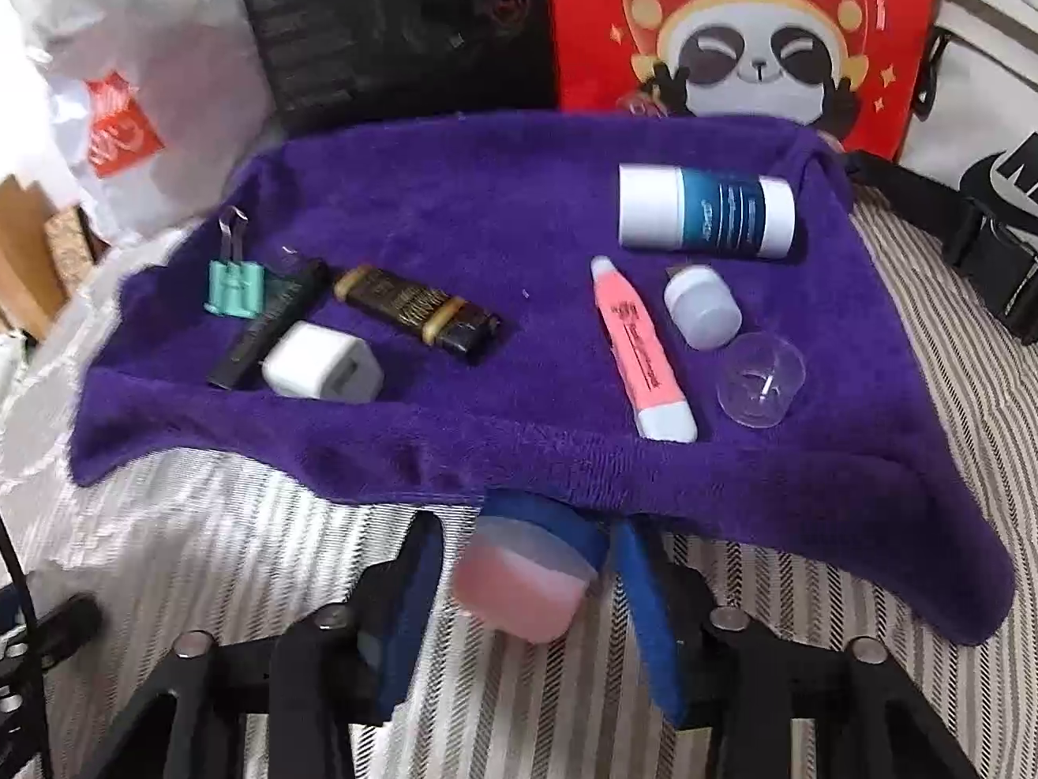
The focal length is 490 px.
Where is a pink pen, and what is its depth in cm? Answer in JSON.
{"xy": [664, 418], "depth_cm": 13.7}
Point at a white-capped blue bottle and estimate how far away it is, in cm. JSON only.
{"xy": [668, 208], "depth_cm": 17.6}
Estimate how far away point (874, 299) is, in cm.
13.5
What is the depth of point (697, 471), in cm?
10.5
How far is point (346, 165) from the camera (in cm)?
25.9
